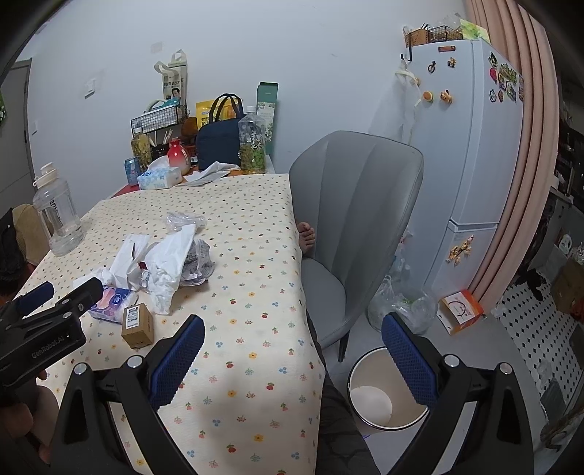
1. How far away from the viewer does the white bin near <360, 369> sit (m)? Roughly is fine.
0.54
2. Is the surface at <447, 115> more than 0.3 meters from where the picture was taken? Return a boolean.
true
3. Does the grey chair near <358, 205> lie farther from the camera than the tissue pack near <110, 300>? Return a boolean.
true
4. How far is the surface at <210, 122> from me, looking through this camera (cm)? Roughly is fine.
68
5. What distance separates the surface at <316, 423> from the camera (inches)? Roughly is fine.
7
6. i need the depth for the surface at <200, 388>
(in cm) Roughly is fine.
17
